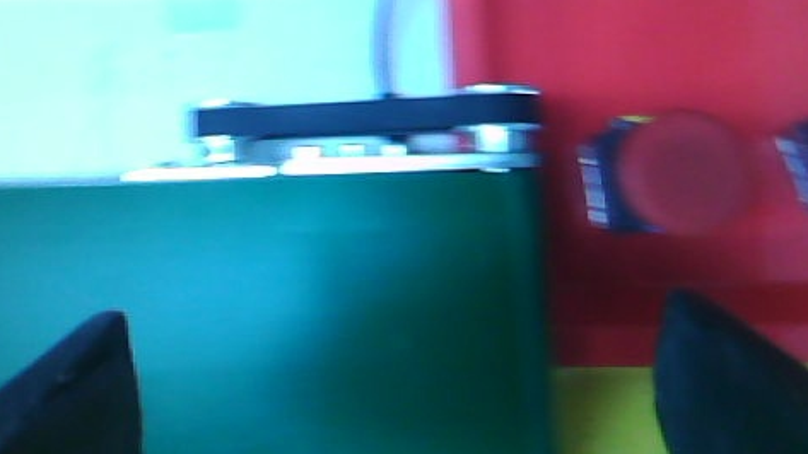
Does the end effector need a leftward or rightward shift to align with the red button at (684, 164)? Right
Tell me how much farther the gripper must advance to line up with the red button at (684, 164). 13.2 cm
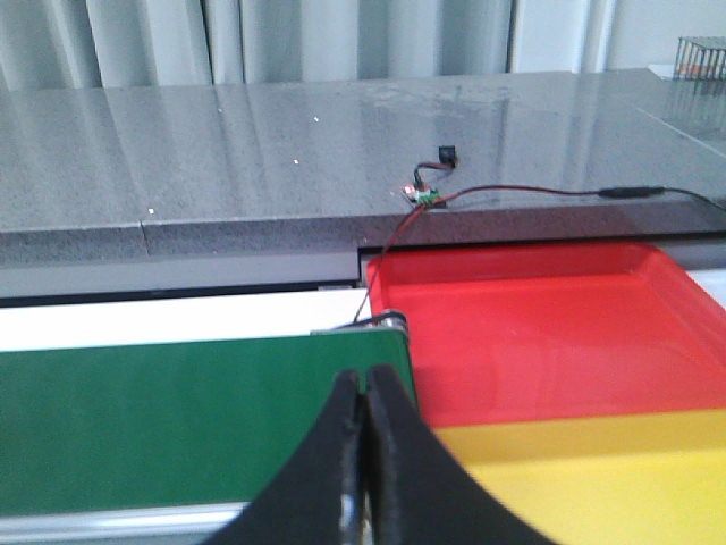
Does the end effector need a leftward or rightward shift to align with the yellow tray at (639, 479)? Right
Tell me how much farther the gripper must advance to line up with the green conveyor belt at (187, 422). 21.2 cm
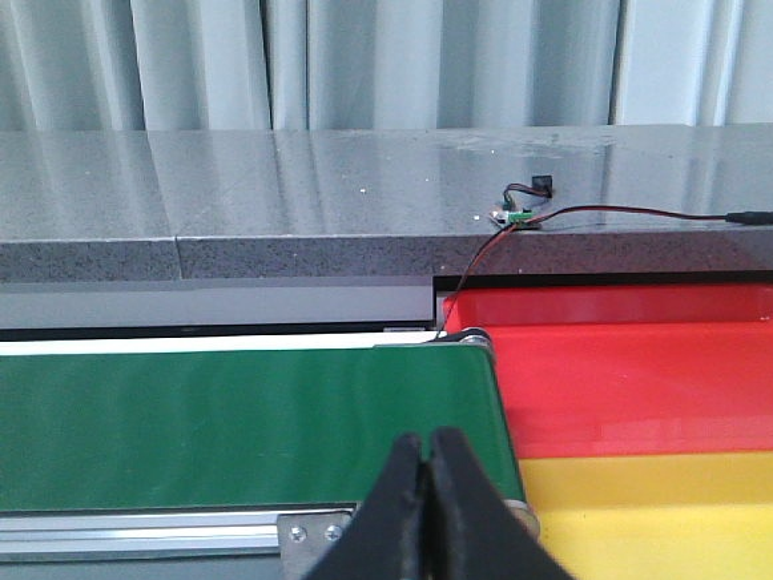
Does the end effector need a leftward or rightward shift to align with the yellow tray at (725, 546)? Right
Tell me how much farther the gripper must advance to line up with the yellow tray at (725, 546). 19.3 cm
